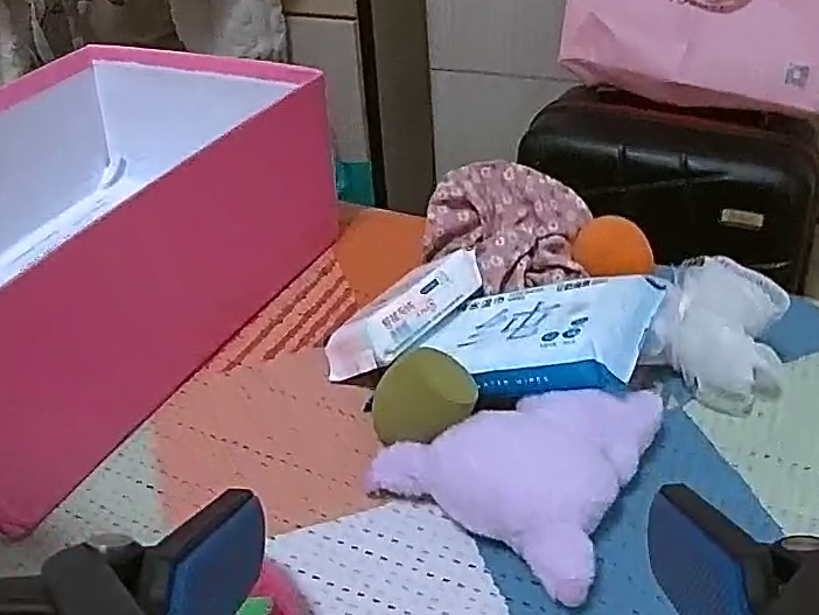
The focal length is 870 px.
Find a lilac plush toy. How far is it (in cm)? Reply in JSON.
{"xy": [526, 469], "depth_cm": 32.5}
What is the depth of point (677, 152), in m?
0.950
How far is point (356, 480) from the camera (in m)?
0.372
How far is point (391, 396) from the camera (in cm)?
36.6
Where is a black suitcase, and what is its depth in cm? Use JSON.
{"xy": [678, 189], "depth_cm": 94.9}
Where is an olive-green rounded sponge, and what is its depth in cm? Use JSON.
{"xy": [427, 393], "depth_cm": 35.7}
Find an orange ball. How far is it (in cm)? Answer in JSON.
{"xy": [614, 242], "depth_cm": 44.9}
